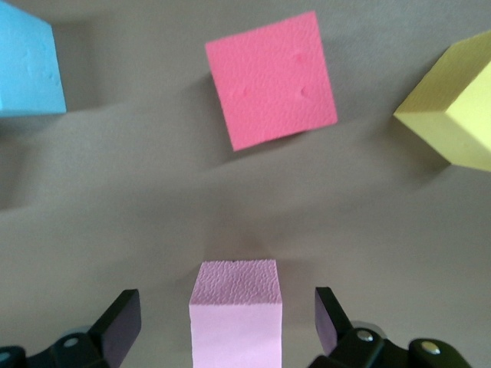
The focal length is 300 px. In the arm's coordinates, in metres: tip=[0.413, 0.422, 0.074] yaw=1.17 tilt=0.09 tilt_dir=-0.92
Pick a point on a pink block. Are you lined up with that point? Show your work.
Pink block: pixel (235, 307)
Going straight down, the gripper lands at: (237, 240)
Error right in the image ≈ 0.003 m
Error up in the image ≈ -0.022 m
Image right, in the arm's axes = (cos(yaw), sin(yaw)) = (cos(1.17), sin(1.17)) = (0.390, 0.921)
Image up, in the arm's axes = (-sin(yaw), cos(yaw)) = (-0.921, 0.390)
Move = error right × image right + error up × image up = 0.003 × (0.390, 0.921) + (-0.022) × (-0.921, 0.390) = (0.021, -0.006) m
New position = tip + move = (0.413, 0.422) + (0.021, -0.006) = (0.434, 0.416) m
Length of the move = √(0.021² + (-0.006)²) = 0.022 m
Lined up (within 0.02 m)? 0.022 ≥ 0.02, so no
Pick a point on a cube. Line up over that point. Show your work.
Cube: pixel (31, 90)
Going straight down, the gripper lands at: (237, 240)
Error right in the image ≈ -0.126 m
Error up in the image ≈ 0.115 m
Image right, in the arm's axes = (cos(yaw), sin(yaw)) = (cos(1.17), sin(1.17)) = (0.390, 0.921)
Image up, in the arm's axes = (-sin(yaw), cos(yaw)) = (-0.921, 0.390)
Move = error right × image right + error up × image up = -0.126 × (0.390, 0.921) + 0.115 × (-0.921, 0.390) = (-0.155, -0.071) m
New position = tip + move = (0.413, 0.422) + (-0.155, -0.071) = (0.258, 0.351) m
Length of the move = √((-0.155)² + (-0.071)²) = 0.170 m
Lined up already (within 0.02 m)? 0.170 ≥ 0.02, so no
